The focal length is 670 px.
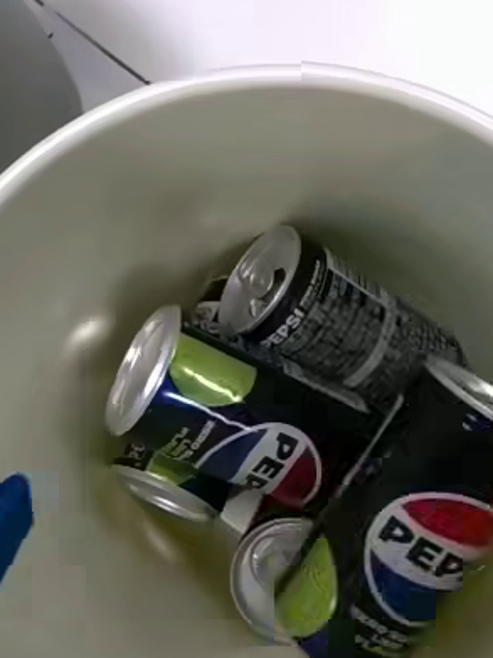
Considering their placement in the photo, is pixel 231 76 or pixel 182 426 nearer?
pixel 231 76

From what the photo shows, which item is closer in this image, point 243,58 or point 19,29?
point 19,29

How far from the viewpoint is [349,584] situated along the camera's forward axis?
8.51 inches

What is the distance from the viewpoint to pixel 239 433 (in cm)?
23.9

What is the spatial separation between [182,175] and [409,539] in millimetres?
138

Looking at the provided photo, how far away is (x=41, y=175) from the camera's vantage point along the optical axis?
0.179 metres

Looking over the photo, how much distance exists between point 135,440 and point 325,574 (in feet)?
0.263

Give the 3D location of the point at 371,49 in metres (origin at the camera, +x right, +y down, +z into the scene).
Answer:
(0.075, -0.170, 0.391)

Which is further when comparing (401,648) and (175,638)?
(175,638)

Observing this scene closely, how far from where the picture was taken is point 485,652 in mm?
214

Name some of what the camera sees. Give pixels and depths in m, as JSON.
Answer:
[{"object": "can", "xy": [409, 551], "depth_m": 0.207}]

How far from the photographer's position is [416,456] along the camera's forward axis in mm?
207

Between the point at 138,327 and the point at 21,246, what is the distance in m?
0.096

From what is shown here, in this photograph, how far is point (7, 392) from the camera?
0.739 ft

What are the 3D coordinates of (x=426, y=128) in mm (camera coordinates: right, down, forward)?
(48, -54, 175)

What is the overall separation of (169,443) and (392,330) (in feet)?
0.356

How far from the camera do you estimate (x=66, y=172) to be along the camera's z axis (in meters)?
0.185

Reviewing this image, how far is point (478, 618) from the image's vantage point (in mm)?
226
